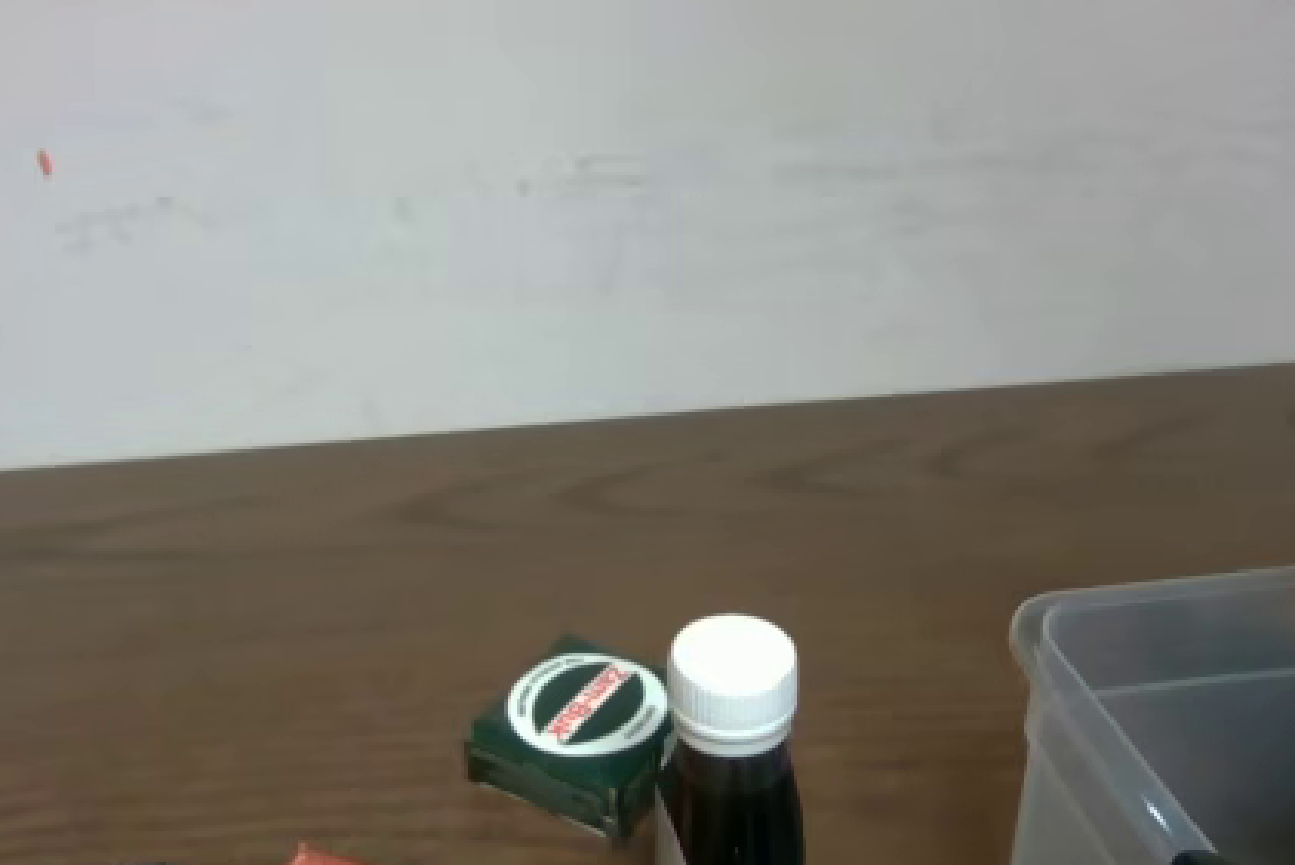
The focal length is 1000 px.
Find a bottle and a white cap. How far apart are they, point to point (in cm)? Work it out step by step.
Bottle: pixel (724, 798), depth ≈ 23.4 cm
White cap: pixel (730, 663), depth ≈ 22.6 cm
Gap in the image plane ≈ 3.2 cm
Depth gap = 23.4 - 22.6 = 0.8 cm
Distance = √(gap in the image plane² + depth gap²) = √(3.2² + 0.8²) = 3.3 cm
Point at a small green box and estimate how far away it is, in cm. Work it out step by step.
Pixel: (567, 740)
Edge pixels: (543, 807), (610, 652)
Apparent size = √((610 - 543)² + (807 - 652)²) = 169 px
Real size ≈ 6.2 cm
Distance = focal length · real size / apparent size = 1000 · 6.2 / 169 = 36.7 cm
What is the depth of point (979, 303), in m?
0.607
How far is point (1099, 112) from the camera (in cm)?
56.0
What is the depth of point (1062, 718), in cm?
23.0
